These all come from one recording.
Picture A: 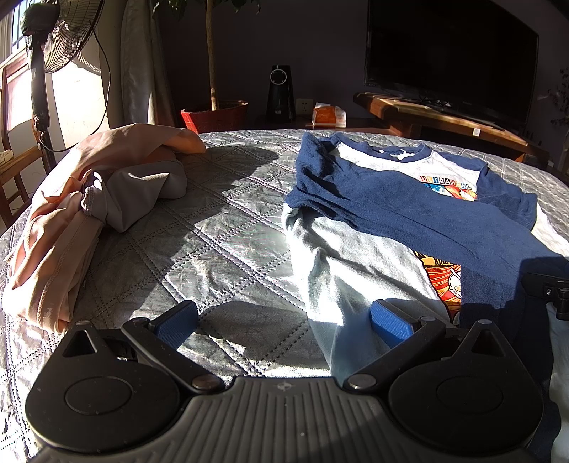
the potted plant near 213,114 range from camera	31.3 inches
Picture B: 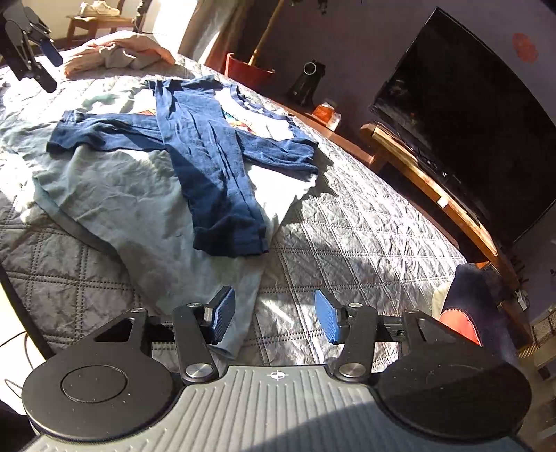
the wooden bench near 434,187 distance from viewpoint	36.4 inches
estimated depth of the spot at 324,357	8.7 inches
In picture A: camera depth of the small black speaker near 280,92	37.0 inches
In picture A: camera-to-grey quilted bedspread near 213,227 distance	8.6 inches
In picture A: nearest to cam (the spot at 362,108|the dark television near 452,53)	the dark television near 452,53
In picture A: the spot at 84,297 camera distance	6.0 inches
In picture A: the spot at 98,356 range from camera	2.3 inches
